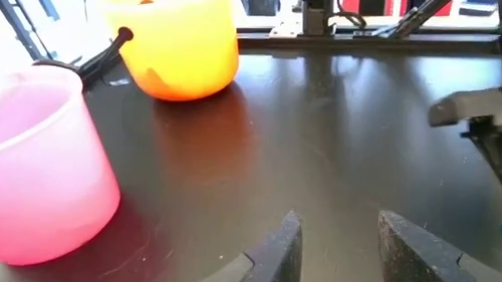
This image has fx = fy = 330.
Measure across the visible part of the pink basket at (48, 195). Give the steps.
True span: about 16.8 cm
Edges: (47, 66), (47, 260)
Span in pixels = 260 - 66 = 194 px
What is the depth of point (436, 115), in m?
0.253
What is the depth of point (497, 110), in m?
0.230
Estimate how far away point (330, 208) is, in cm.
30.0
